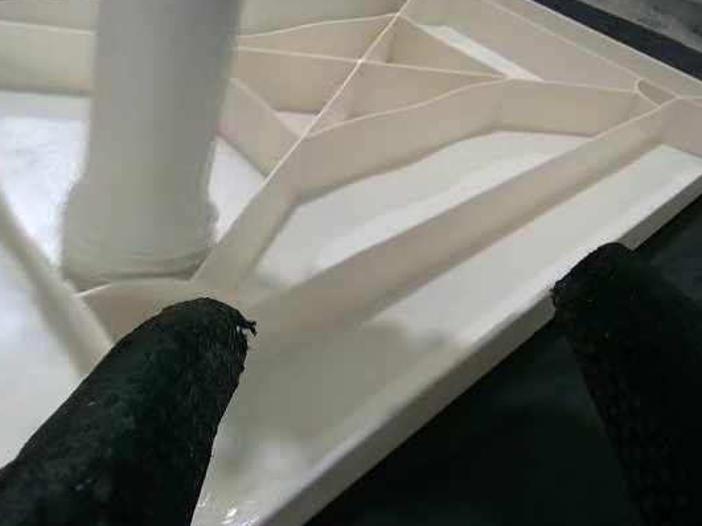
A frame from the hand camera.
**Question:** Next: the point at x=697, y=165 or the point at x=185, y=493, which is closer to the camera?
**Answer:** The point at x=185, y=493

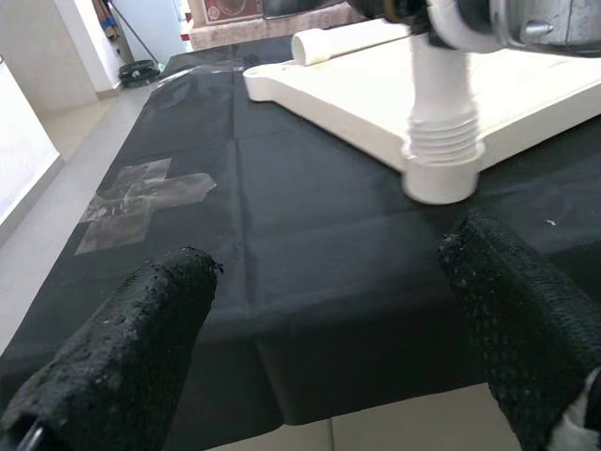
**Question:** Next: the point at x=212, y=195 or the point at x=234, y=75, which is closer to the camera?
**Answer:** The point at x=212, y=195

